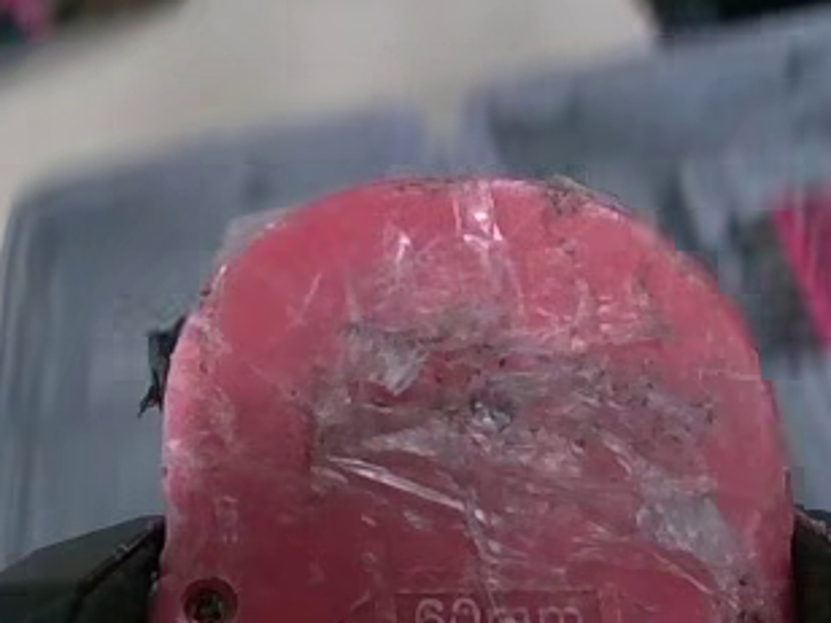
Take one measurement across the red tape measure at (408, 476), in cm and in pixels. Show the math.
Actual size ≈ 5.7 cm
Endpoints: (164, 481), (787, 470)
Size in the image = √((787 - 164)² + (481 - 470)²) = 623 px
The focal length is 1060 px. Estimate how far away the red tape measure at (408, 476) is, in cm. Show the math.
Depth = focal length × actual size / size in the image = 1060 × 5.7 / 623 = 9.7 cm
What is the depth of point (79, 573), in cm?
8.6
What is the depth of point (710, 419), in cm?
9.7
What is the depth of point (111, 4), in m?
0.373
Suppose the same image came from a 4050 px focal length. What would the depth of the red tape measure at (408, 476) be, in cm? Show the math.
Depth = focal length × actual size / size in the image = 4050 × 5.7 / 623 = 37.1 cm
